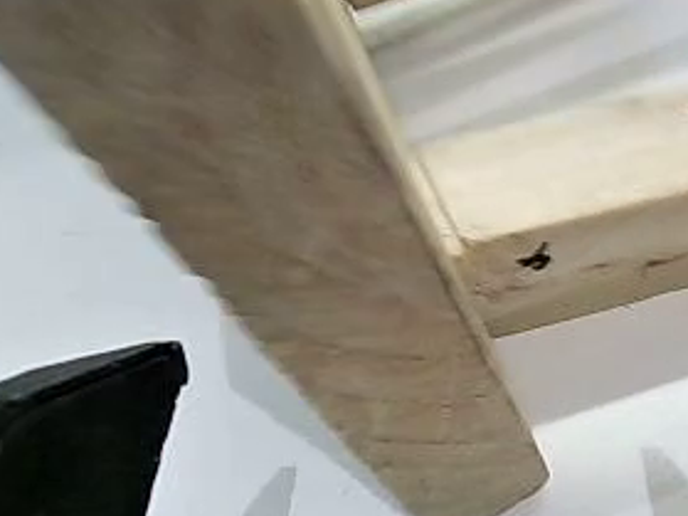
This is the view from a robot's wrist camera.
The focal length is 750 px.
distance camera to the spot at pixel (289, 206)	83 millimeters
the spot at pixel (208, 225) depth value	83 millimeters
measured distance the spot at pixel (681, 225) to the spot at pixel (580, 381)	38 millimeters
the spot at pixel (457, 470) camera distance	124 millimeters
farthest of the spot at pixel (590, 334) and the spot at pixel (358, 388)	the spot at pixel (590, 334)
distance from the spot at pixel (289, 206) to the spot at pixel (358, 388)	33 millimeters
